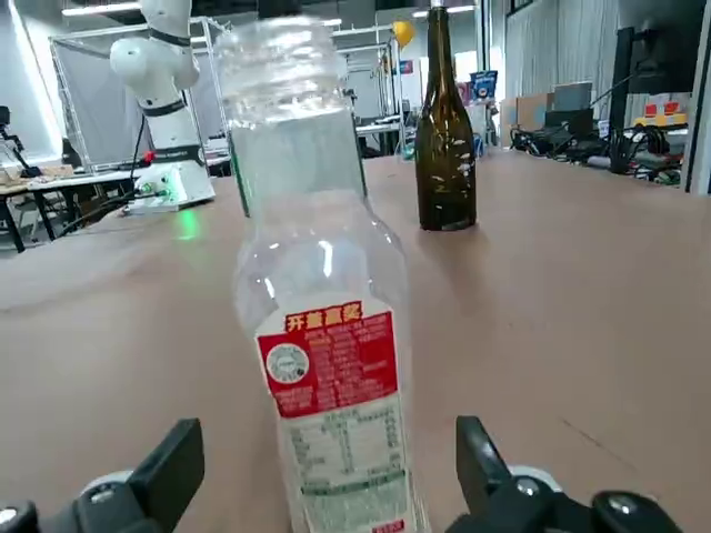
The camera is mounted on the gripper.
The drink seen at (322,334) or pixel (686,20), which one's closer? Return JSON. Answer: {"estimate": "drink seen at (322,334)"}
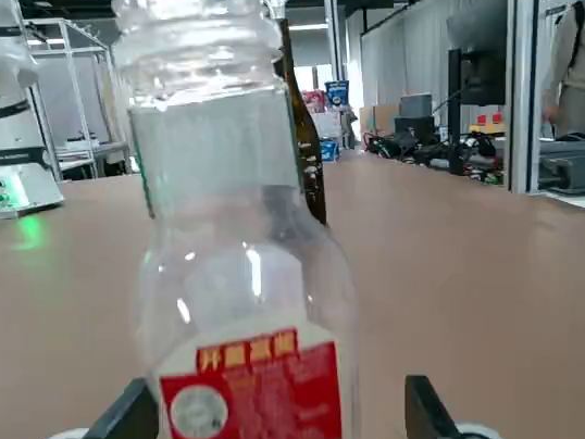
The uncapped drink seen at (237,293) or pixel (449,215), which one's closer? Return JSON. Answer: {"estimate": "uncapped drink seen at (237,293)"}
